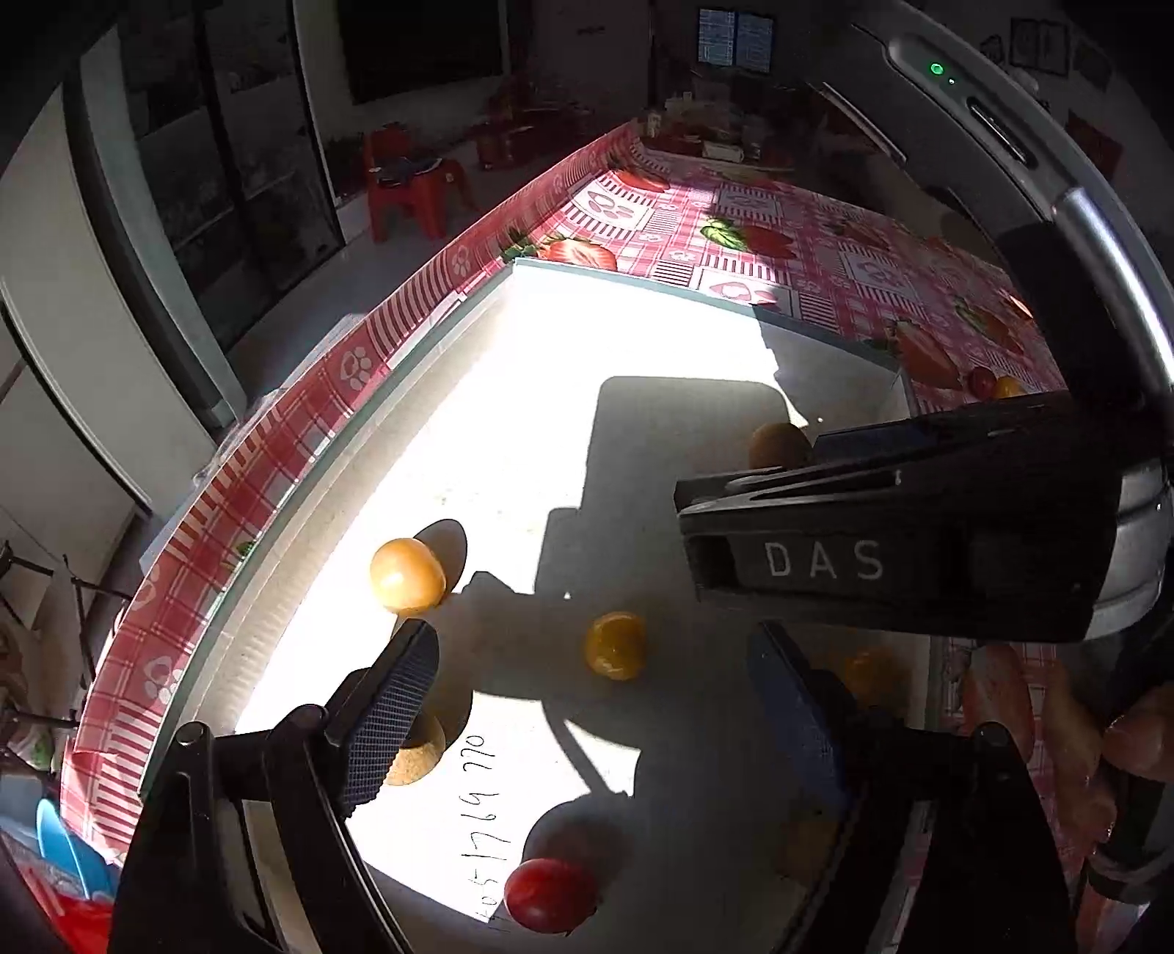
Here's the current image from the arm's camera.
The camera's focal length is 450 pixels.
If someone looked at this image through the back of the sheet, on which side of the brown kiwi would they see the orange fruit at x=408, y=574, right or left?

Right

Would the brown kiwi be on the left or right hand side of a person looking over the camera's shoulder?

Right

Cutting the photo along a vertical line between the small yellow fruit at x=615, y=646 and the orange fruit at x=408, y=574, which half, left or right, would the orange fruit at x=408, y=574 end up in?

Left

